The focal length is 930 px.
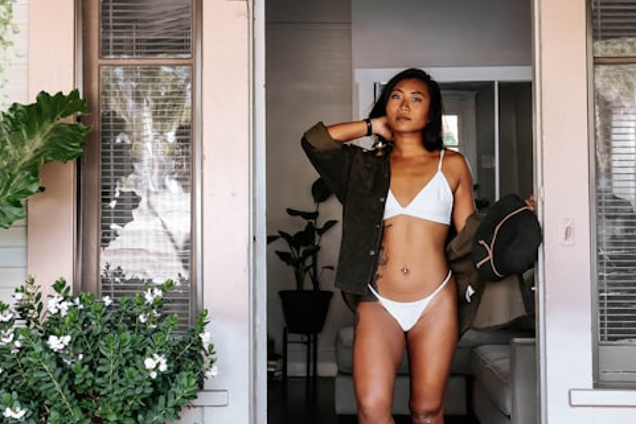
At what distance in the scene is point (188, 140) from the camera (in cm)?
358

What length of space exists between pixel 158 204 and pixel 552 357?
5.25ft

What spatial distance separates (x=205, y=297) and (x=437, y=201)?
1074 mm

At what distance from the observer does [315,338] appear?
23.4ft

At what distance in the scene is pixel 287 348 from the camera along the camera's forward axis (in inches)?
292

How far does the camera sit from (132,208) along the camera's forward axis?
360 centimetres

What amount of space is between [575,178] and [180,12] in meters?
1.64

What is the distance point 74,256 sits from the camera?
357 centimetres

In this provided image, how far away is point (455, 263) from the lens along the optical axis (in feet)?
12.8

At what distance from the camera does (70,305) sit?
3.19m

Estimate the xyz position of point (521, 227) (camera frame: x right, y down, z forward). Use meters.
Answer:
(0.77, 0.06, 3.50)

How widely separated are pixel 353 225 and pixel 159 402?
122 cm

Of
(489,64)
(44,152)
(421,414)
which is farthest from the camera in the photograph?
(489,64)

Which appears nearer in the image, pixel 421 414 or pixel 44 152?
pixel 44 152

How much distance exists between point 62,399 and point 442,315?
5.27 ft

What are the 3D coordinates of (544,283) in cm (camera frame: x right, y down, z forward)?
(85, 27, 352)

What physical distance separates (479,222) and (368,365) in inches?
29.2

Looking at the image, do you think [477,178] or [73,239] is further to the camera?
[477,178]

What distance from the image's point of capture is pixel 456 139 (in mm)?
6641

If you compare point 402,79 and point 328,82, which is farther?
point 328,82

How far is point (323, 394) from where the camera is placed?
6796 mm

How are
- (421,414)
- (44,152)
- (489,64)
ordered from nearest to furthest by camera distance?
(44,152), (421,414), (489,64)

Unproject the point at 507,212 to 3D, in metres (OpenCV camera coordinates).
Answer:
(0.73, 0.00, 3.57)
